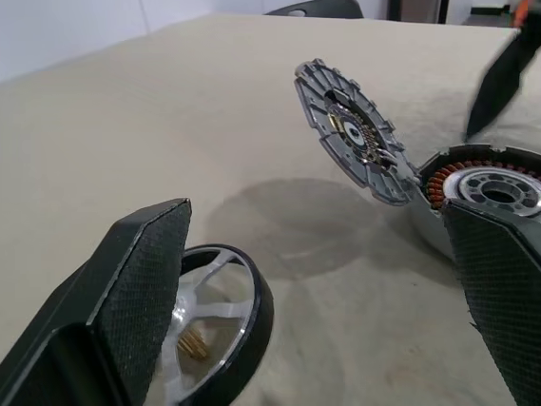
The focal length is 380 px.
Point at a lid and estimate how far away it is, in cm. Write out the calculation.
Location: (357, 137)
Endpoints: (299, 66), (411, 198)
Span in pixels = sqrt((411 - 299)^2 + (198 - 66)^2) = 173 px
Actual span ≈ 8.9 cm
Distance from the camera = focal length * actual span / span in pixels = 380 * 8.9 / 173 = 19.5 cm
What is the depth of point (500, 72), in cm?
20.3
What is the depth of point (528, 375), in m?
0.067
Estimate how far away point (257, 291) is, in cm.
13.8
